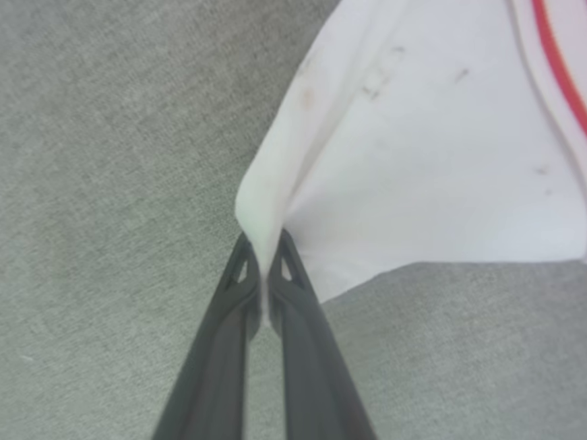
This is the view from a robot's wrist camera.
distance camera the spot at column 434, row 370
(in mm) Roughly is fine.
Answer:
Approx. 130 mm
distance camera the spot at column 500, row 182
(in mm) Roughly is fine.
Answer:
Approx. 108 mm
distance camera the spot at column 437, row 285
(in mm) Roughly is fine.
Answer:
Approx. 119 mm
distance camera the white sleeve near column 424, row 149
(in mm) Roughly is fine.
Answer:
Approx. 105 mm
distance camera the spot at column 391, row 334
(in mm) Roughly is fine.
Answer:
Approx. 126 mm
